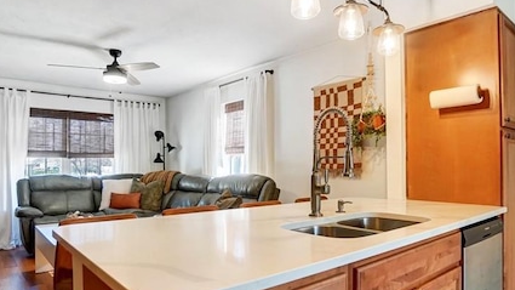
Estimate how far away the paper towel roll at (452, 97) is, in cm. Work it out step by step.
Opposite edges: (429, 101), (482, 95)
Physical size ≈ 33.4 cm
Apparent size = √((482 − 429)² + (101 − 95)²) = 53 px
Focal length ≈ 350 px
Distance = focal length × physical size / apparent size = 350 × 33.4 / 53 = 220.6 cm
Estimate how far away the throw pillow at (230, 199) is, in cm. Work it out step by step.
Opposite edges: (215, 202), (242, 202)
Physical size ≈ 27.2 cm
Apparent size = 242 − 215 = 27 px
Distance = focal length × physical size / apparent size = 350 × 27.2 / 27 = 352.6 cm
